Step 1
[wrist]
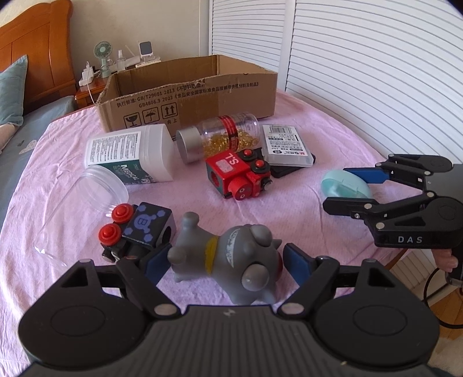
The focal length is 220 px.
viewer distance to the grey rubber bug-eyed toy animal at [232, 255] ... 0.115 metres
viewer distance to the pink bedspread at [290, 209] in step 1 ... 0.199 metres
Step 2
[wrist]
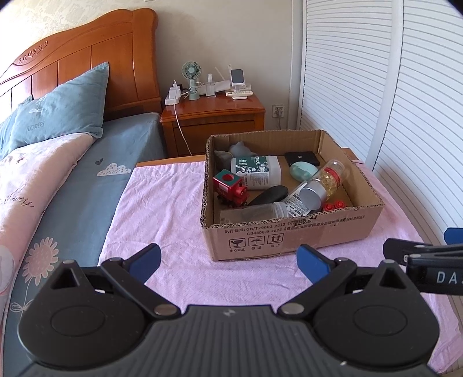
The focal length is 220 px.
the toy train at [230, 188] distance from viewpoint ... 0.313 metres
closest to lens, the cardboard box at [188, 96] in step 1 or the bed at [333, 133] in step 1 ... the cardboard box
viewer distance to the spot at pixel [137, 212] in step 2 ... 0.375 metres
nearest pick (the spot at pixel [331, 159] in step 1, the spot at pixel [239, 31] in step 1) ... the spot at pixel [331, 159] in step 1
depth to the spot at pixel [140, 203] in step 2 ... 0.392 metres
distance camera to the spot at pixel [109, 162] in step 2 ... 0.681 metres
